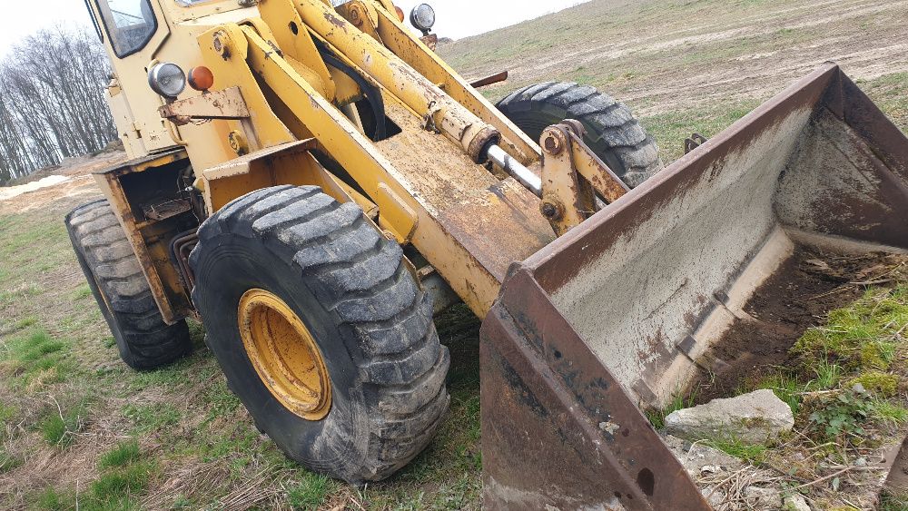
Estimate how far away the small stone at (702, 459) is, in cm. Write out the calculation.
Edges: (663, 439), (742, 464)
Actual span: about 32.7 cm
Apparent span = sqrt((742 - 663)^2 + (464 - 439)^2) = 83 px
Focal length: about 620 px
Distance from the camera = focal length * actual span / apparent span = 620 * 32.7 / 83 = 244.3 cm
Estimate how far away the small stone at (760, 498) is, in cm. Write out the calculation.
Edges: (745, 497), (781, 498)
Actual span: about 12.9 cm
Apparent span = sqrt((781 - 745)^2 + (498 - 497)^2) = 36 px
Distance from the camera = focal length * actual span / apparent span = 620 * 12.9 / 36 = 222.2 cm
